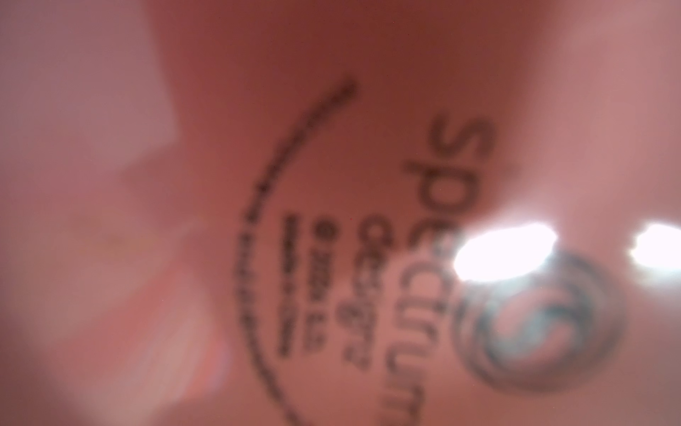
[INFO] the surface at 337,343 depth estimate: 4.4 cm.
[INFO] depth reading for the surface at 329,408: 4.2 cm.
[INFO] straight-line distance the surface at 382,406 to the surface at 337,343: 1.4 cm.
